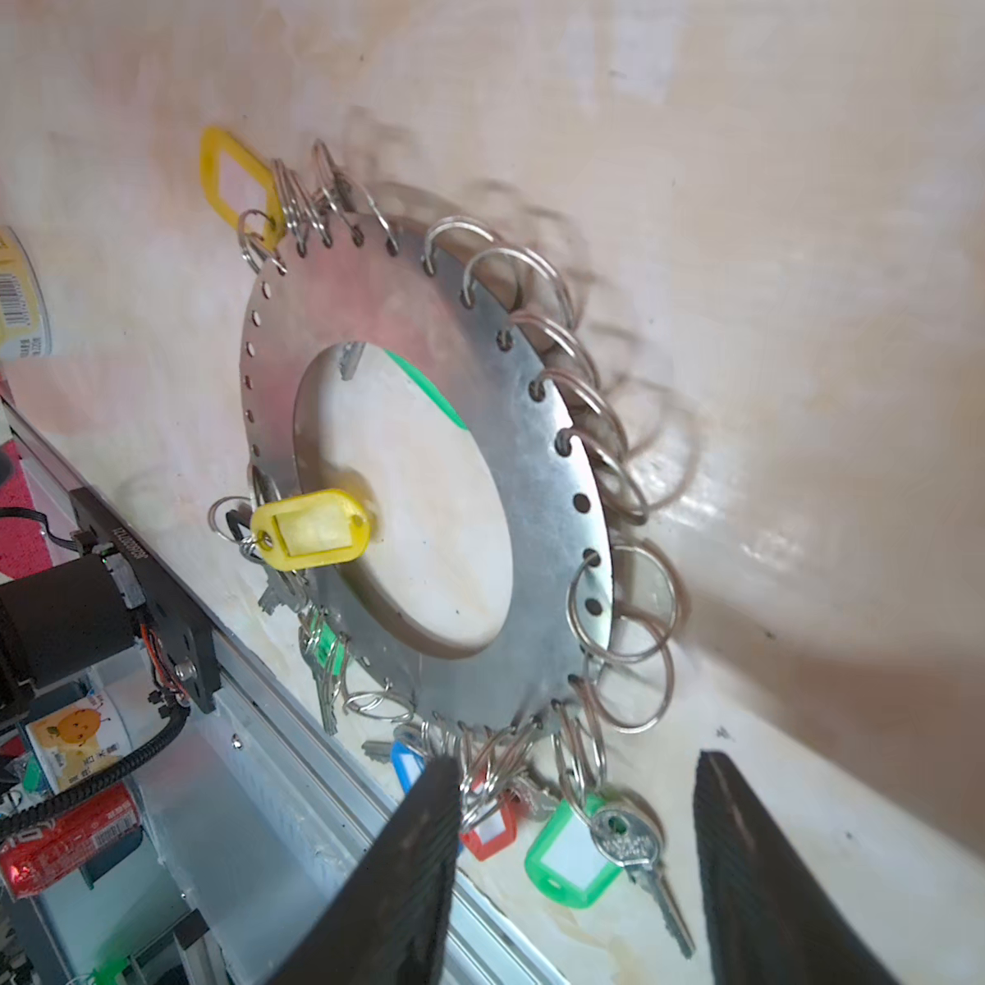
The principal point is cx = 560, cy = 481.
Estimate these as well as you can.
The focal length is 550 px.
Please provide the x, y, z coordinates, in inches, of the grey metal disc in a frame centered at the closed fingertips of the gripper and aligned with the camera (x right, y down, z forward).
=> (-2.2, -3.6, 1.7)
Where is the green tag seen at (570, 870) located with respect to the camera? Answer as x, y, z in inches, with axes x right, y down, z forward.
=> (-0.1, 4.1, 6.0)
